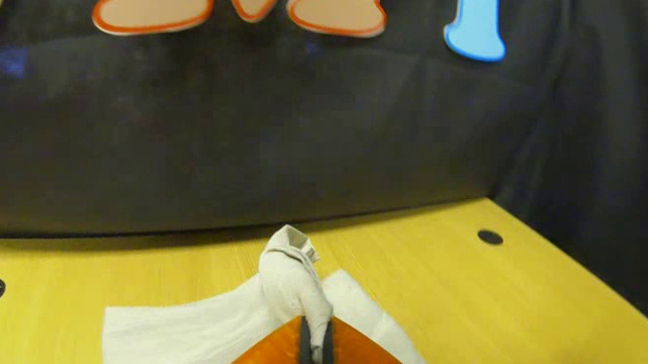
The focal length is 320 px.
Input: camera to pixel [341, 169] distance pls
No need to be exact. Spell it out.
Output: Four hundred thirty-seven millimetres.
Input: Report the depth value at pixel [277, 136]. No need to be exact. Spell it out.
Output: Three hundred seventy-three millimetres.
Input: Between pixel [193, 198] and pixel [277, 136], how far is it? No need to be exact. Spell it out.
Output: One hundred thirty-five millimetres.
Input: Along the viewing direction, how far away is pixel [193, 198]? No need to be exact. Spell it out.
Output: Three hundred sixty-six millimetres.
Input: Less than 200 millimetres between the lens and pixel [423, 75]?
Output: Nope.
